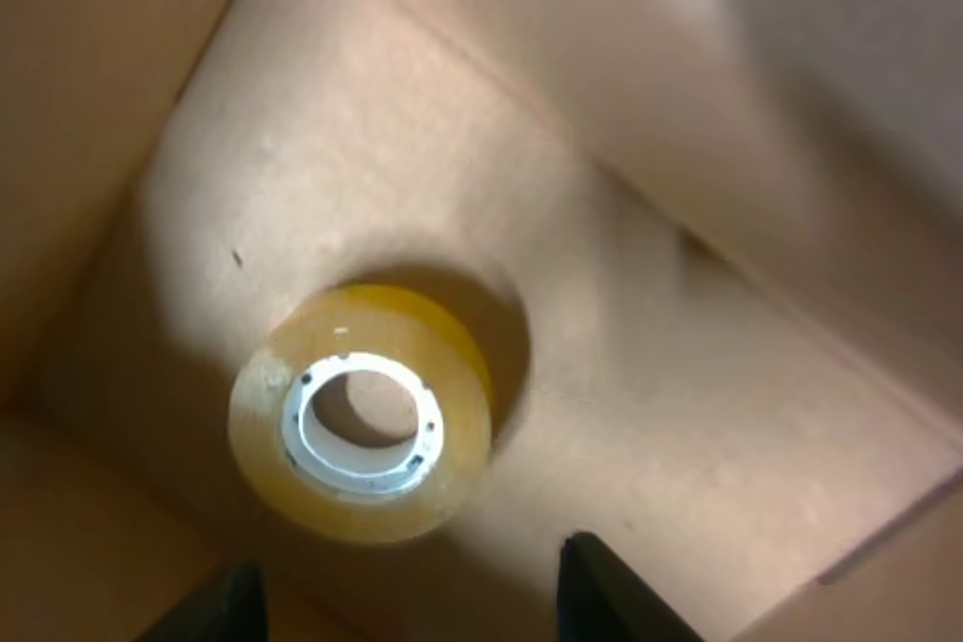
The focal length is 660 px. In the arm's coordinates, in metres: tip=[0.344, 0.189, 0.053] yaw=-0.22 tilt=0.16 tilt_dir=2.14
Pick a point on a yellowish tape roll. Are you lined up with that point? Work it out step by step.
Yellowish tape roll: pixel (358, 415)
Going straight down, the gripper lands at: (421, 453)
Gap right in the image ~ -0.016 m
Gap up in the image ~ 0.003 m
Image right, in the arm's axes = (cos(yaw), sin(yaw)) = (cos(-0.22), sin(-0.22)) = (0.976, -0.218)
Image up, in the arm's axes = (-sin(yaw), cos(yaw)) = (0.218, 0.976)
Move = gap right * image right + gap up * image up = -0.016 * (0.976, -0.218) + 0.003 * (0.218, 0.976) = (-0.015, 0.006) m
Target = tip + move = (0.344, 0.189) + (-0.015, 0.006) = (0.329, 0.195) m
Length of the move = sqrt((-0.015)**2 + 0.006**2) = 0.016 m
Lined up (within 0.02 m)? 0.016 < 0.02, so yes
